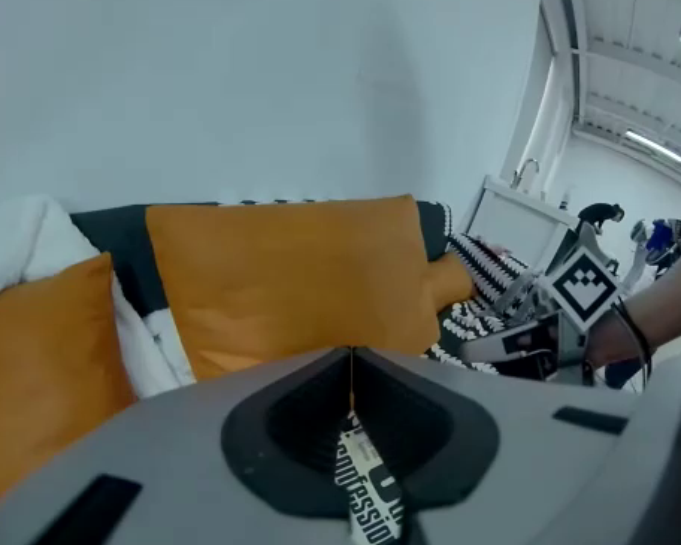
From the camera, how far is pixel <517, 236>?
Approximately 995 millimeters

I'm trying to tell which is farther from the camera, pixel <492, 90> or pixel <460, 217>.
Pixel <460, 217>

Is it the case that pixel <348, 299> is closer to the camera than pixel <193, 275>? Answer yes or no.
No

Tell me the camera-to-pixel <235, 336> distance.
Approximately 275 millimeters

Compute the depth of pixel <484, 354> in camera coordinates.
Approximately 219 millimeters

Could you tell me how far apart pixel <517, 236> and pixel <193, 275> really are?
Approximately 1347 millimeters

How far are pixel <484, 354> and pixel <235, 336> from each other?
Approximately 294 millimeters

